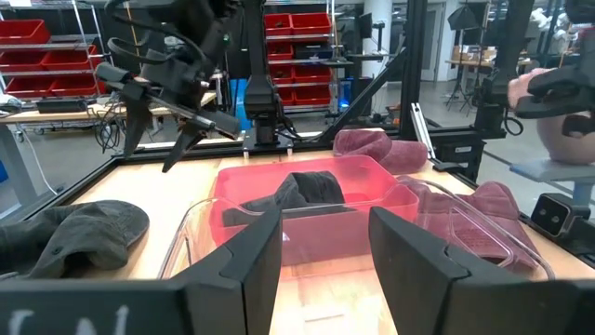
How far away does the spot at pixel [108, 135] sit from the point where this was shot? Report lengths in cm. about 207.2 centimetres
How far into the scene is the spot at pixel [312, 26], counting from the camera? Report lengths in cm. about 362.2 centimetres
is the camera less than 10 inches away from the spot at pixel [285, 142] no
